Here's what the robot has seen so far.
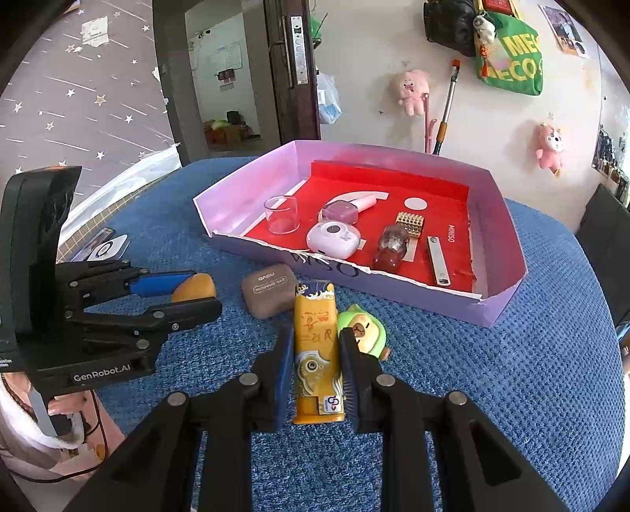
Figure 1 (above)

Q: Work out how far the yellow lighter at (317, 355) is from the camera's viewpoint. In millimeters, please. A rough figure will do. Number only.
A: 109
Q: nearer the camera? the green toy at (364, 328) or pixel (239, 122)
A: green toy at (364, 328)
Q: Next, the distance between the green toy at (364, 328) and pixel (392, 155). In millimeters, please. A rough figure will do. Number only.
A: 269
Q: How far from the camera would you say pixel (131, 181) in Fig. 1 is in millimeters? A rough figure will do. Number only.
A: 529
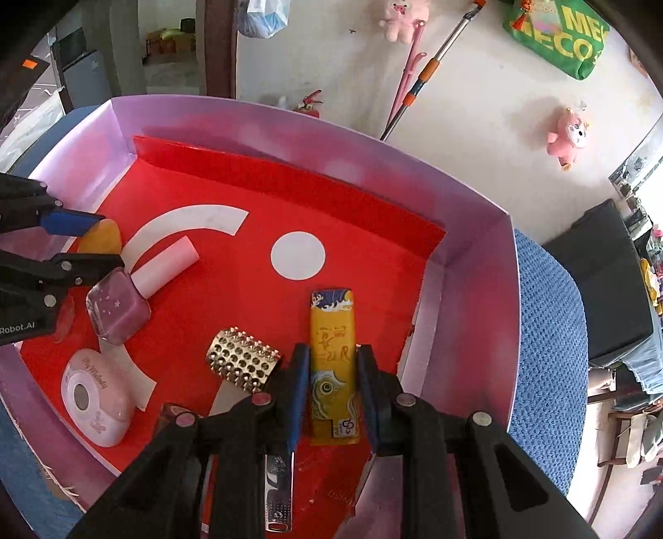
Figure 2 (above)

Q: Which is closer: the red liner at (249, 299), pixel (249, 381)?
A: pixel (249, 381)
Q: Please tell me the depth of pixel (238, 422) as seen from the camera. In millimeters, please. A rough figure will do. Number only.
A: 65
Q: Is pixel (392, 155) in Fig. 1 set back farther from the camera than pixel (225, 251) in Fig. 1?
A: Yes.
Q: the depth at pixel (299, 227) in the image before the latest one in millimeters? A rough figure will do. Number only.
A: 281
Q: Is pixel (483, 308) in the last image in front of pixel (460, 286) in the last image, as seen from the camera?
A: Yes.
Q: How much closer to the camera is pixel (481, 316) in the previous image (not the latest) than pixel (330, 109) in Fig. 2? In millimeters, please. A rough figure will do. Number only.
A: 758
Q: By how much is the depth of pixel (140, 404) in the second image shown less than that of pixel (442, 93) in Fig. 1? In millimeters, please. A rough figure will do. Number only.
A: 648
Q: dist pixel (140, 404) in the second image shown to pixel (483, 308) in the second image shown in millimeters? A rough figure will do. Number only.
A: 181
